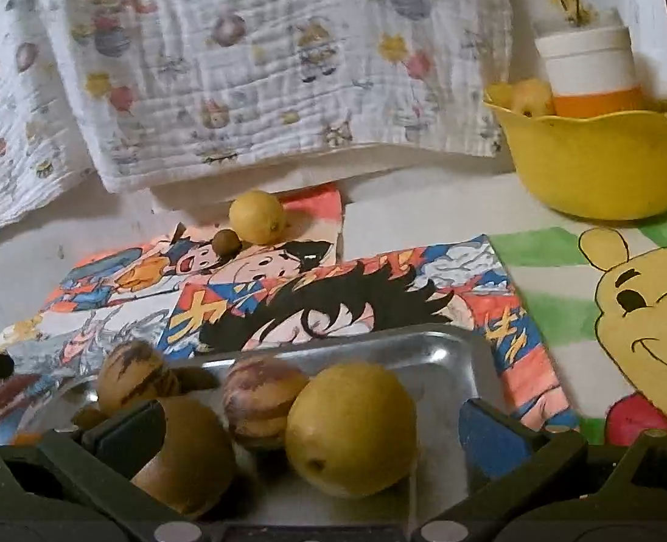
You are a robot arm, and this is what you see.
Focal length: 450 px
Query: Would you say the spot at pixel (x=541, y=164) sits under 20 centimeters away from the camera?
[A] No [B] Yes
Result: A
Query: Camera-to-spot at pixel (x=653, y=138) range?
[A] 86 centimeters [B] 25 centimeters [C] 46 centimeters
Result: B
Query: The striped fruit @ (x=263, y=399) closer than the spot at pixel (x=530, y=208)?
[A] No [B] Yes
Result: B
Query: Taking depth into account, what's the distance between the loose yellow fruit @ (x=257, y=218) and the metal tray @ (x=440, y=359)?
[A] 26 centimeters [B] 75 centimeters [C] 53 centimeters [D] 37 centimeters
Result: A
Query: How far does the camera sit from the small brown fruit @ (x=226, y=241)?
[A] 101 centimeters [B] 46 centimeters
Result: B
Query: i need the depth for the spot at pixel (x=636, y=203)
[A] 18 centimeters [B] 11 centimeters [C] 7 centimeters [D] 29 centimeters
Result: D
